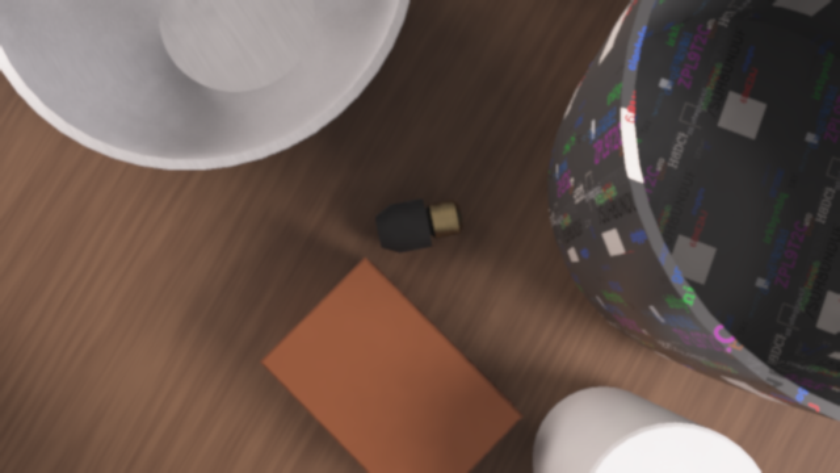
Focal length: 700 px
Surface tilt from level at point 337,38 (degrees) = 47
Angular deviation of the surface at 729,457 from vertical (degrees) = 90
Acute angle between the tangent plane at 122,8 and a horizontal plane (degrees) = 47
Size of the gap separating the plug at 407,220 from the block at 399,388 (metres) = 0.007
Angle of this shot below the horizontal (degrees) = 85
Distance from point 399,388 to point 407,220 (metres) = 0.066
